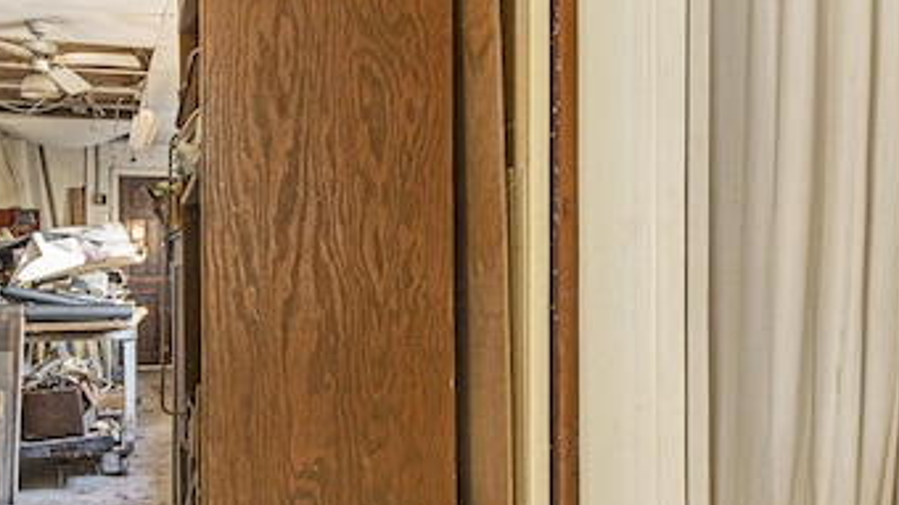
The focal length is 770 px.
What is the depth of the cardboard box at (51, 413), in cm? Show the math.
Endpoints: (21, 413), (90, 413)
Physical span ~ 36.9 cm
Span in the image = 90 - 21 = 69 px
Depth = focal length * physical span / span in the image = 770 * 36.9 / 69 = 411.8 cm
